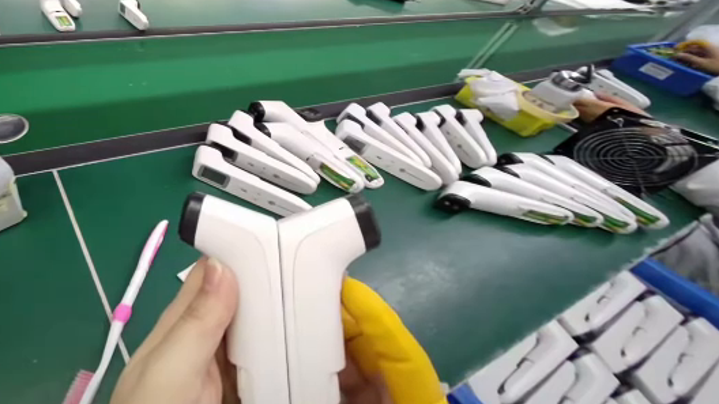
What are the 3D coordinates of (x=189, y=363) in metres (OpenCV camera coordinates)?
(-0.058, 0.072, 0.162)

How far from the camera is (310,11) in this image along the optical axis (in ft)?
3.50

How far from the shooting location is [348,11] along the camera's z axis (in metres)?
1.16

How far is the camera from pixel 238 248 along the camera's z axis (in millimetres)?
181

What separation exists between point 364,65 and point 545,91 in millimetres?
656

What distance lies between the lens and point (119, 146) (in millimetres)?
420

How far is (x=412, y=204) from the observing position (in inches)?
22.75

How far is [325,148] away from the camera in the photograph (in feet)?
1.74

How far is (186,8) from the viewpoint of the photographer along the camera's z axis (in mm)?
822

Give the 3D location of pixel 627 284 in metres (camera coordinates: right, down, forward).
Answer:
(0.321, 0.120, 0.774)

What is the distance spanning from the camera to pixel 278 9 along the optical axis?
1.01 m

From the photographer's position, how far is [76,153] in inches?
15.48

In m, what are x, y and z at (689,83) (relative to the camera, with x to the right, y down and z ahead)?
(0.708, -0.371, 1.202)
